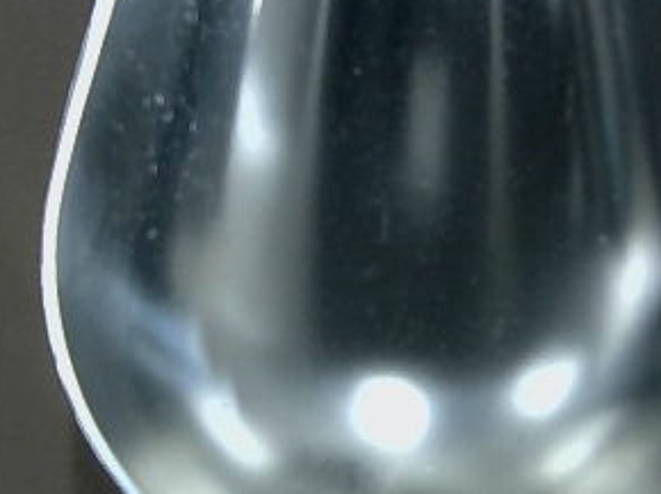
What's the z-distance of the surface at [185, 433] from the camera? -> approx. 165 millimetres
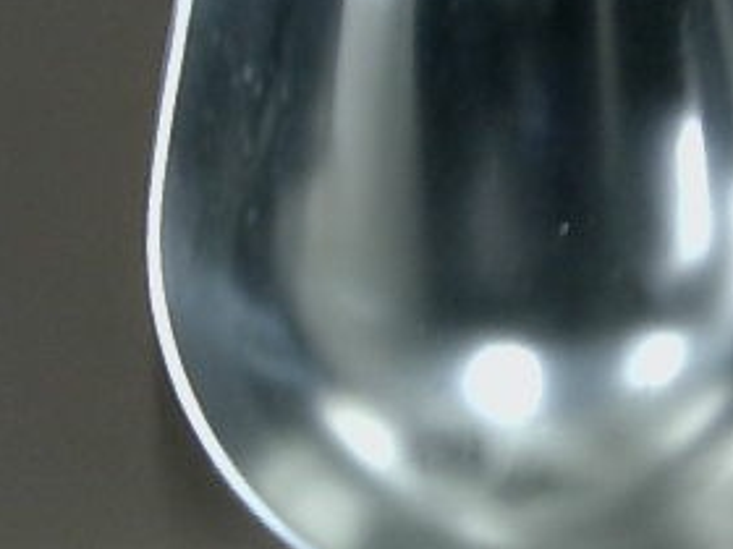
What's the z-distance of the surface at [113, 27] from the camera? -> approx. 188 millimetres
